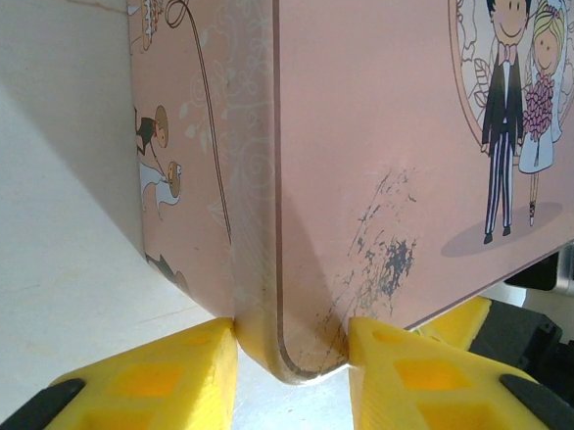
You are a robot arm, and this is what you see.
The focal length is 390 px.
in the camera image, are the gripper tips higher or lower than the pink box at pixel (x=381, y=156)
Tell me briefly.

In the camera image, the gripper tips appear lower than the pink box at pixel (x=381, y=156).

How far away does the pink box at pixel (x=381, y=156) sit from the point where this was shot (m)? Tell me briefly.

Estimated at 0.097 m.

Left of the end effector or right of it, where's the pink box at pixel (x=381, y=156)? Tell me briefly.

Right, that's it.

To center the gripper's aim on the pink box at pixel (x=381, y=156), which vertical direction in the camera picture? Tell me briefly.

Up, toward the pink box at pixel (x=381, y=156).

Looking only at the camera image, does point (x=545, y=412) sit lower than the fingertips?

Yes.

